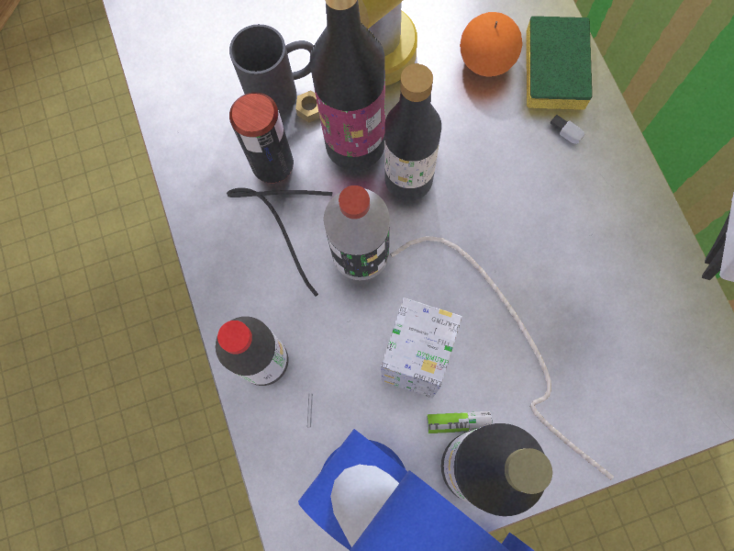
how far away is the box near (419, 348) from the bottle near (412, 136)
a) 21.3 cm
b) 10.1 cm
a
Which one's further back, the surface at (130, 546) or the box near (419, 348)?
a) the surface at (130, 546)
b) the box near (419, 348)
a
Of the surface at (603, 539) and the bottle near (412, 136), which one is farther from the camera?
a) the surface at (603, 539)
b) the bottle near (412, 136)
a
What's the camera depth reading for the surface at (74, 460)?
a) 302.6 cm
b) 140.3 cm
b
